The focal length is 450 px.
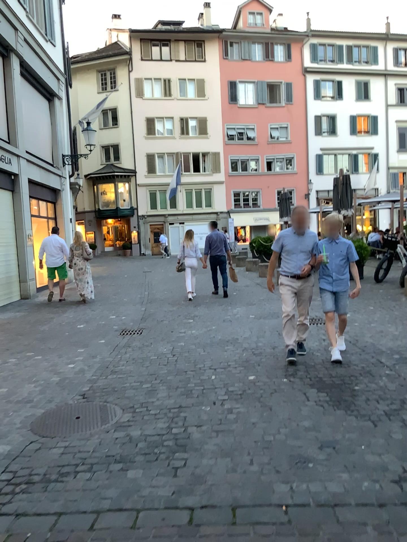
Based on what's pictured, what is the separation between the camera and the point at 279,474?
2.53 meters

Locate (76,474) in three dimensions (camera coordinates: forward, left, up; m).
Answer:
(2.71, 0.76, -1.26)

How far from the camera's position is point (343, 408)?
345 centimetres

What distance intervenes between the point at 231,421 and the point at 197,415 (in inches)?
12.0

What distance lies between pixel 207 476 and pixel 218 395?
4.32 ft

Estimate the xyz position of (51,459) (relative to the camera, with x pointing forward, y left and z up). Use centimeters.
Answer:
(293, 99, -126)

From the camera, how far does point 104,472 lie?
2.70 metres

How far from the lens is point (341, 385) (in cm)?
398

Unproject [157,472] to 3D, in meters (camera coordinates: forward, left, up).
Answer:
(2.64, 0.27, -1.22)

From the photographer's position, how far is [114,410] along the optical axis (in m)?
3.70

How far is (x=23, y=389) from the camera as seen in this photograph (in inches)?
171

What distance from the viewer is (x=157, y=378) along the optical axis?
4.47 m

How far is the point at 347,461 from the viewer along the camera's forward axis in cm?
264

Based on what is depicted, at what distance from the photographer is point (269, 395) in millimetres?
3787
